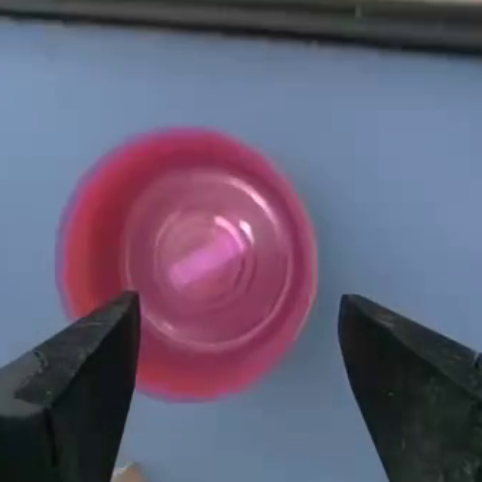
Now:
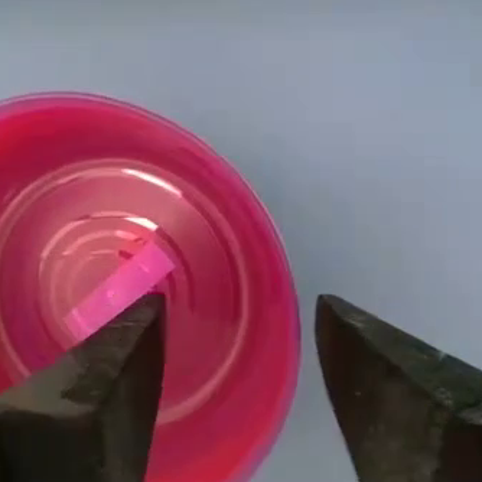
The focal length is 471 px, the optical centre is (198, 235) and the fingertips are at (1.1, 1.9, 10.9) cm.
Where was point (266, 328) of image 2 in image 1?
[297, 302]
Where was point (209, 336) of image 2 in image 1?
[261, 299]
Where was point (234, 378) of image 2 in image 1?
[269, 332]
